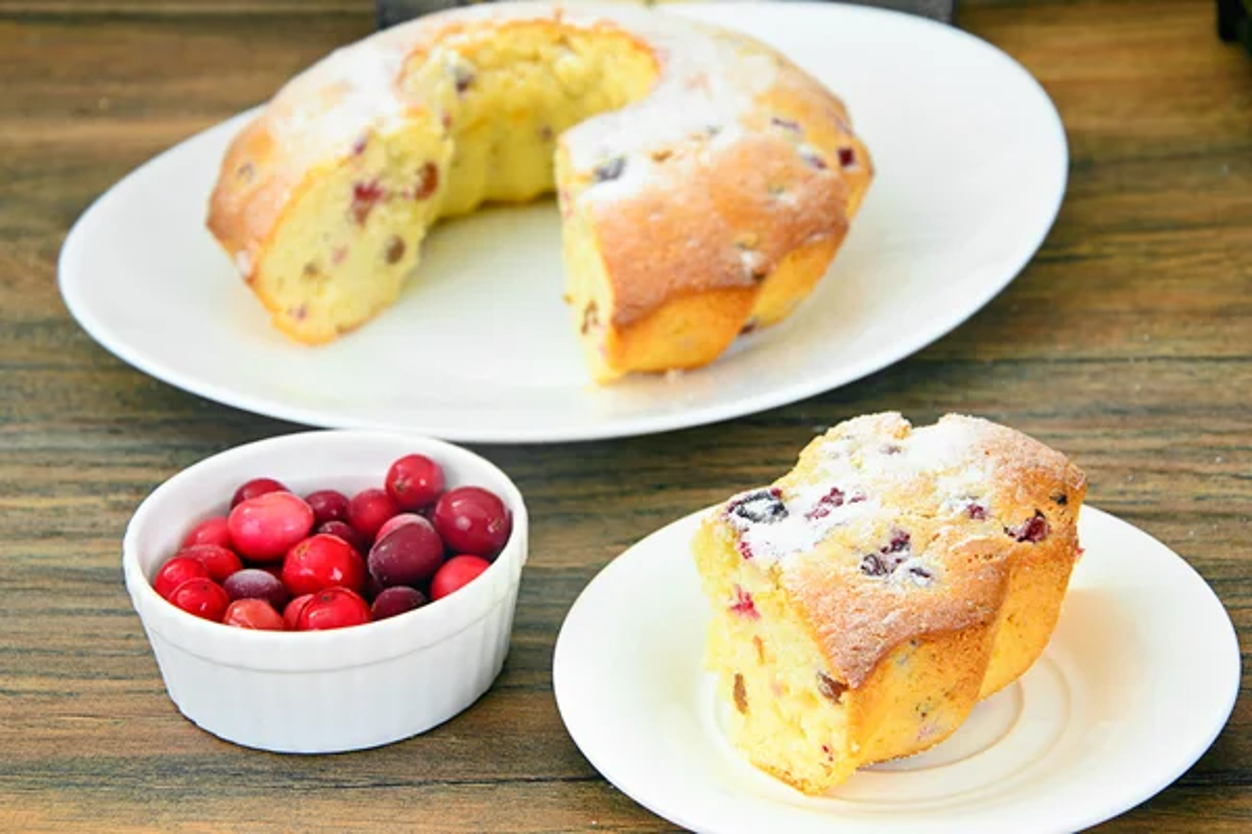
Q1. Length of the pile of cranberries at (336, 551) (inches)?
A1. 3.1 in.

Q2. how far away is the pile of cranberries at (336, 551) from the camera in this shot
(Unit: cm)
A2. 61.8 cm.

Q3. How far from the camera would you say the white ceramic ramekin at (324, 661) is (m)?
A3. 0.597 m.

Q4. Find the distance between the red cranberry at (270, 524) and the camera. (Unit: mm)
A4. 629 mm.

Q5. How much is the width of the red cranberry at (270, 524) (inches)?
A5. 0.6 in.

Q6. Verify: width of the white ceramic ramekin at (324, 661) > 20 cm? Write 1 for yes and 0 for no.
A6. 0

